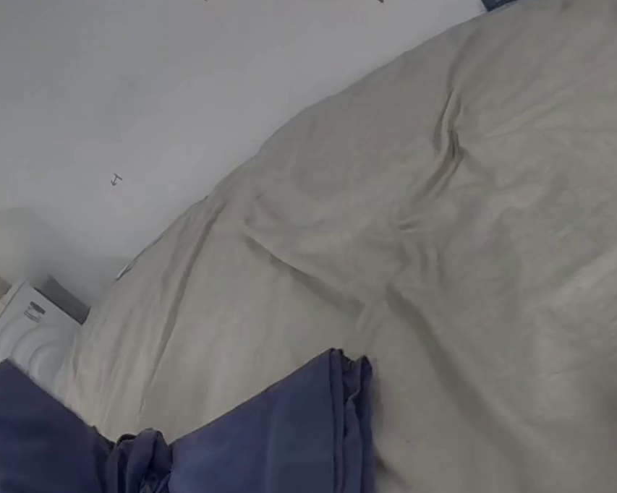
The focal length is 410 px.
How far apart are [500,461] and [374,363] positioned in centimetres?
10.3

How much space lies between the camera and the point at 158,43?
3.638 feet

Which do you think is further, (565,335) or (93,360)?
(93,360)

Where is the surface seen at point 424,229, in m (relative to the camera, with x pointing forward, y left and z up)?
(0.296, -0.083, 0.014)

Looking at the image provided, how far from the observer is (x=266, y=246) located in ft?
1.536

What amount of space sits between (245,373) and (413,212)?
0.617 ft

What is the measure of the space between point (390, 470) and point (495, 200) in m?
0.194

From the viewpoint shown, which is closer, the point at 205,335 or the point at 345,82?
the point at 205,335

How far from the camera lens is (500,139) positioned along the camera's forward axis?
12.59 inches

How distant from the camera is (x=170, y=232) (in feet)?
3.935

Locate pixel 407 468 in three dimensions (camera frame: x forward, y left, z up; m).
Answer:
(0.164, -0.044, -0.101)

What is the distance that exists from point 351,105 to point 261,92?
461 millimetres

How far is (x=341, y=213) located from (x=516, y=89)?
21.8 centimetres

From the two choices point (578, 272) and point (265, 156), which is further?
point (265, 156)

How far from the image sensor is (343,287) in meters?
0.309

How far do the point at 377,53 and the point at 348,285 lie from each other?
95.1 cm

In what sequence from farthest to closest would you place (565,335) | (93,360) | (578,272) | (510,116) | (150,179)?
1. (150,179)
2. (93,360)
3. (510,116)
4. (578,272)
5. (565,335)

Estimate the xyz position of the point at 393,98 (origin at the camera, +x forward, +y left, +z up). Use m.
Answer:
(0.631, -0.121, 0.239)

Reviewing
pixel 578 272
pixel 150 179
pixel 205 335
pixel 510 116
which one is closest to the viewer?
pixel 578 272

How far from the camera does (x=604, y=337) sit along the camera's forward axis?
14.5cm

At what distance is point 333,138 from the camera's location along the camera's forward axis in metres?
0.664

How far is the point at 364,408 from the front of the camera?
0.198 metres

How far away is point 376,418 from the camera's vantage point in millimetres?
199
